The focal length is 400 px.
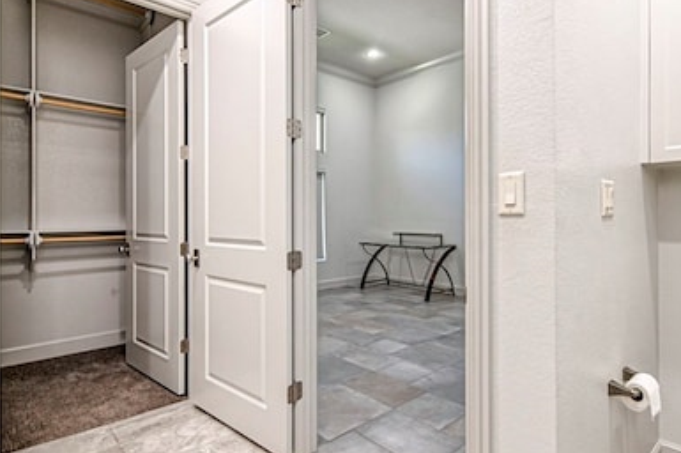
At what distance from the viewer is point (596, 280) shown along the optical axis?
1.13m

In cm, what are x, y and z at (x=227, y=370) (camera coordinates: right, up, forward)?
(-57, -74, 211)

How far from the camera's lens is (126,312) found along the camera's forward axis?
309 cm

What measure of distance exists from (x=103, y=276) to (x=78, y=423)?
160cm

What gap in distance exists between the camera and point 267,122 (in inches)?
73.0

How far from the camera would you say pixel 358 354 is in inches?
125

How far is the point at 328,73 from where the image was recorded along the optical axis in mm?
5770

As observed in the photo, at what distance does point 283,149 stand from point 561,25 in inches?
44.8

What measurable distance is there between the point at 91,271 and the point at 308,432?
2.61m

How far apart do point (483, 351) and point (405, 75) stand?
5451mm

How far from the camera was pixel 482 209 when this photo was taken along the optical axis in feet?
3.56

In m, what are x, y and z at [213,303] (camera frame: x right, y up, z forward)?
(-0.68, -0.42, 2.22)

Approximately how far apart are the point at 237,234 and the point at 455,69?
443 centimetres

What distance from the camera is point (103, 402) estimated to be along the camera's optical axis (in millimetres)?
2446

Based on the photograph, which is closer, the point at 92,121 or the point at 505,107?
the point at 505,107

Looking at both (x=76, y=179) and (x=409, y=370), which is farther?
(x=76, y=179)

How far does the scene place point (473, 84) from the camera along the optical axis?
1101 millimetres

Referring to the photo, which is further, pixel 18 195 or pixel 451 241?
pixel 451 241

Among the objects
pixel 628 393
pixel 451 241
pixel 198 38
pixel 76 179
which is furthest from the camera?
pixel 451 241

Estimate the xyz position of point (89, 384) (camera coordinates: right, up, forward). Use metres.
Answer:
(-1.62, -1.03, 2.71)

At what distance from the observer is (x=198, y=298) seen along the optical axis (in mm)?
2325

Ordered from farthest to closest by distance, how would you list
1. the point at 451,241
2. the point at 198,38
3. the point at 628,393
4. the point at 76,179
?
the point at 451,241
the point at 76,179
the point at 198,38
the point at 628,393

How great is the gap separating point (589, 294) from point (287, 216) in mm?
1175
